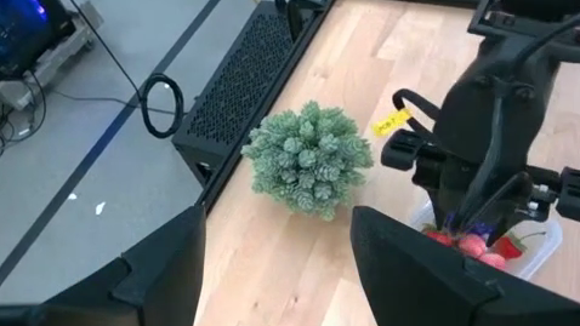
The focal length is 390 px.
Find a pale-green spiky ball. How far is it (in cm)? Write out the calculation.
Pixel: (308, 150)
Endpoints: (255, 128), (362, 182)
Span in the image = sqrt((362 - 255)**2 + (182 - 128)**2) = 120 px
Actual span ~ 14.8 cm
Depth = focal length * actual span / span in the image = 390 * 14.8 / 120 = 48.1 cm
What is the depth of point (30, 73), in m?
2.134
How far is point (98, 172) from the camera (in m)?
1.818
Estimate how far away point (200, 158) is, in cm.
106.2
